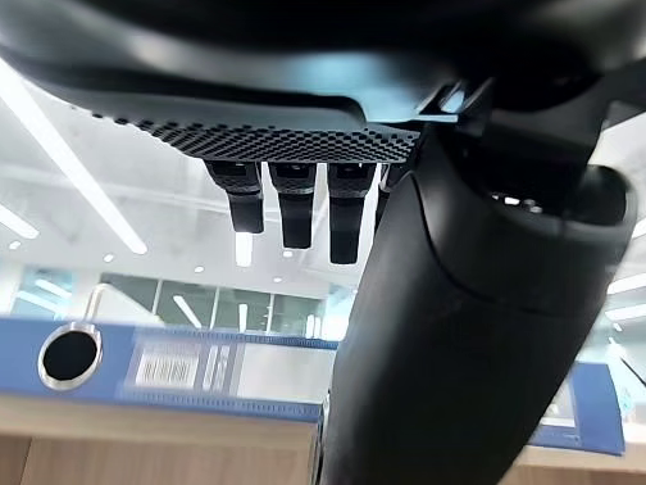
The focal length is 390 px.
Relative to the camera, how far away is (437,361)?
2.44 inches

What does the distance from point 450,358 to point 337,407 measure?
0.031 metres

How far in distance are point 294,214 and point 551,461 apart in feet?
0.610

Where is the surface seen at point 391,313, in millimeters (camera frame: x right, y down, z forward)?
(12, 12, 65)

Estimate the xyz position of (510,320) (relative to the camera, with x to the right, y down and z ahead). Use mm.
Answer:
(28, 11, 57)

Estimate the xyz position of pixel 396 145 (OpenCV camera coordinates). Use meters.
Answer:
(0.015, -0.020, 0.079)

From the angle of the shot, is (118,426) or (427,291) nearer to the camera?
(427,291)

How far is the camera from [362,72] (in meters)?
0.052

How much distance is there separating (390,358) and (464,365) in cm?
1.2

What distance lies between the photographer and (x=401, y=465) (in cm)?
7.2

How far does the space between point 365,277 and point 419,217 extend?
0.021 m

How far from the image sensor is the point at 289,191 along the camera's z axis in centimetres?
16.1

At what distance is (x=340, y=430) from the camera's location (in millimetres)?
80

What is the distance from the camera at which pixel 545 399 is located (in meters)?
0.063

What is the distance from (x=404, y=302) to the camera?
0.063 m

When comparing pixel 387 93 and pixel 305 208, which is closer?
pixel 387 93

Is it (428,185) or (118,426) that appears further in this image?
(118,426)

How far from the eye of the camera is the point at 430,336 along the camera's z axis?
0.061 m

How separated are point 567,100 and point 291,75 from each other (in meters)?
0.037

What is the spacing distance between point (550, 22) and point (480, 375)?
1.95 inches

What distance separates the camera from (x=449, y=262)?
0.056 metres
